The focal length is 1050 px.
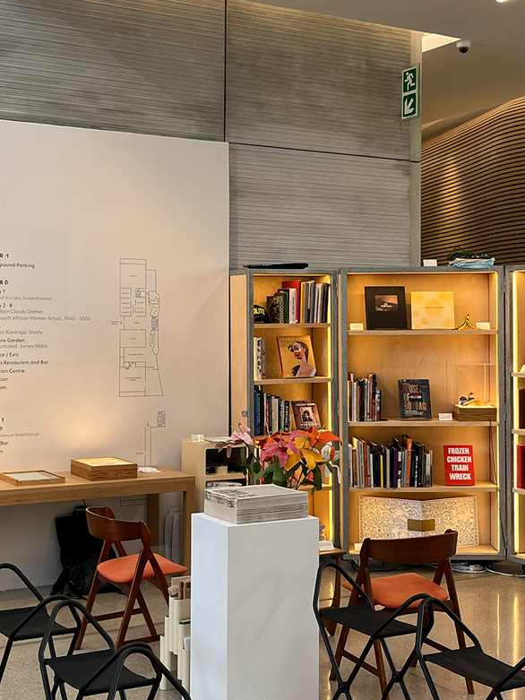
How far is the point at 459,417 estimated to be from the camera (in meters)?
7.68

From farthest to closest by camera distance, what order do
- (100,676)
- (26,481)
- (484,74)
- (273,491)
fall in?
(484,74)
(26,481)
(273,491)
(100,676)

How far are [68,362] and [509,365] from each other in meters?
3.06

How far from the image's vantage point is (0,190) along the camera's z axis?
6667 mm

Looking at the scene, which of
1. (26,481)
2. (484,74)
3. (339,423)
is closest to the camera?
(26,481)

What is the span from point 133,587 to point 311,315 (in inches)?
119

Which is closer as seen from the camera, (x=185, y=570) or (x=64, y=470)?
(x=185, y=570)

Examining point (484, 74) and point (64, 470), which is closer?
point (64, 470)

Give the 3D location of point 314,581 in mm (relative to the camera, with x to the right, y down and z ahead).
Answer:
(217, 981, 4514)

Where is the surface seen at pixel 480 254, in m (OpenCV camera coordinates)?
(2.57, -1.13, 12.47)

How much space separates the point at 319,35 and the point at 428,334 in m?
2.47

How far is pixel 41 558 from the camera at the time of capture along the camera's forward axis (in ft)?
22.7

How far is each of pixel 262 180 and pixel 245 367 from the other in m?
1.43

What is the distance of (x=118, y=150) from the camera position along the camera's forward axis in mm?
7143

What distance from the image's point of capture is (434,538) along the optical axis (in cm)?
485

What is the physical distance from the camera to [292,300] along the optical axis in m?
7.51

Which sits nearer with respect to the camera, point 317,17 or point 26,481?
point 26,481

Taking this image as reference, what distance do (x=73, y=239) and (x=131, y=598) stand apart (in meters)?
2.81

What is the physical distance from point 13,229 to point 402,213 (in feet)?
10.9

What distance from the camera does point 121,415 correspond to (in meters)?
7.18

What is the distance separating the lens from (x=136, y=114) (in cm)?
727

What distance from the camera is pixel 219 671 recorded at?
435 cm

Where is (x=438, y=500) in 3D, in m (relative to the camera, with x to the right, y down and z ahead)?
(1.26, 1.07, 7.60)
